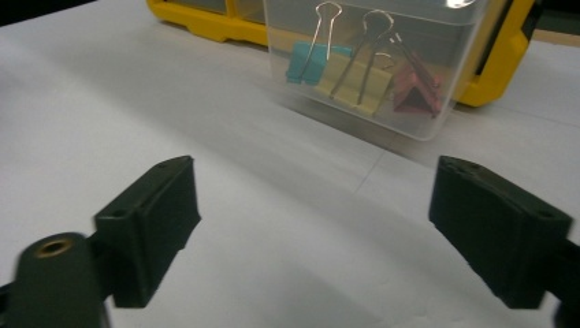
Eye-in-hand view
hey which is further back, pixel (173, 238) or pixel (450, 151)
pixel (450, 151)
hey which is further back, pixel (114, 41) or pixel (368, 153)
pixel (114, 41)
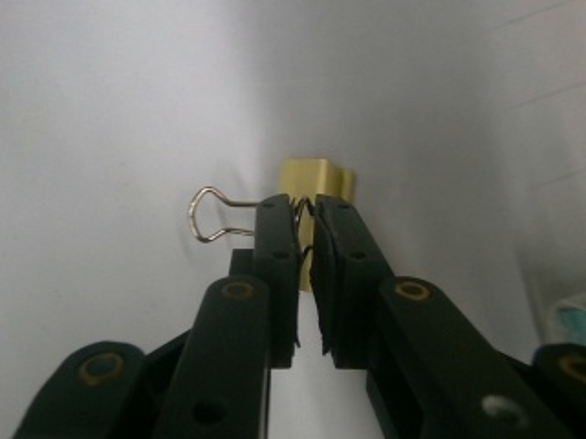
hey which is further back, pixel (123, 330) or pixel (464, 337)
pixel (123, 330)
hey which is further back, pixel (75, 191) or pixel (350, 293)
pixel (75, 191)
